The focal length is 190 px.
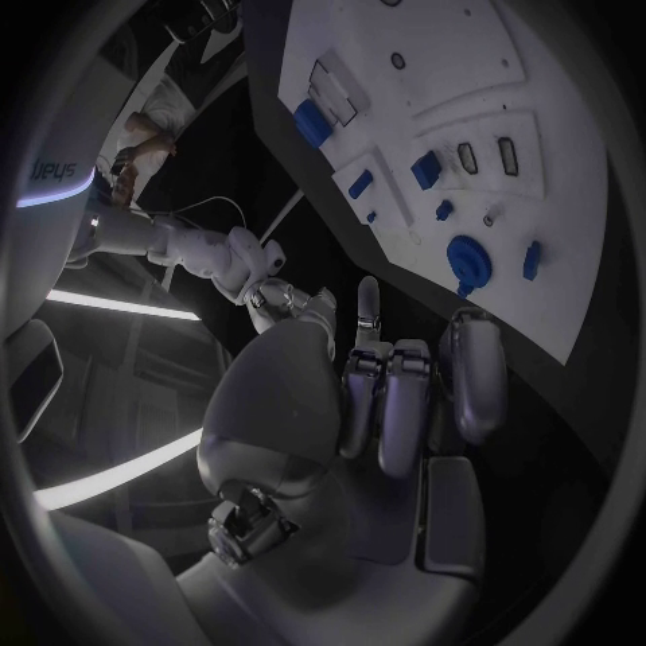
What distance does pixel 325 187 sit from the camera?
45.4cm

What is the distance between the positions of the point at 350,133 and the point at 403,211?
0.119 meters

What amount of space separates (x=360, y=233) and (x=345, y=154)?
0.256 metres

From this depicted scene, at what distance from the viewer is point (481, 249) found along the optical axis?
0.518 feet

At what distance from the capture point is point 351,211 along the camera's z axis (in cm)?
43.8

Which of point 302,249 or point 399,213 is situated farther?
point 302,249

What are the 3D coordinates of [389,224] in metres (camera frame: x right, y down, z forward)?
(0.110, -0.137, 0.288)

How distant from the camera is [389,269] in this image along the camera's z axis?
1.662ft

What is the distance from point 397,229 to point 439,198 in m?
0.136

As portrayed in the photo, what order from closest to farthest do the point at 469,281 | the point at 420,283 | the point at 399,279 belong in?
the point at 469,281 → the point at 420,283 → the point at 399,279

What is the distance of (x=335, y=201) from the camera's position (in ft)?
1.526

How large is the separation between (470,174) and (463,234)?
0.265ft

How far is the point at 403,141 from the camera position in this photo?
15.3cm

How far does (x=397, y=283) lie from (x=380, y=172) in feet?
1.140

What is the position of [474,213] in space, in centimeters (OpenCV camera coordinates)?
(15.4, -9.1, 14.0)

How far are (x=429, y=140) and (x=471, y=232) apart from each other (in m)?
0.096

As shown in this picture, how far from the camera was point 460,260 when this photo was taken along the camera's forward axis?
18.2 centimetres

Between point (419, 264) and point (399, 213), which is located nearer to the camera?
point (399, 213)

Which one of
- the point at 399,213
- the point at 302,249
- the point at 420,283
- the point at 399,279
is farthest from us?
the point at 302,249

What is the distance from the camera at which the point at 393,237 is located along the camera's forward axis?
340mm

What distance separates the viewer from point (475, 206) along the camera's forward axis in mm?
133

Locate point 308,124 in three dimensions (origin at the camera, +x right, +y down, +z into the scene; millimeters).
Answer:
(-25, -237, 212)
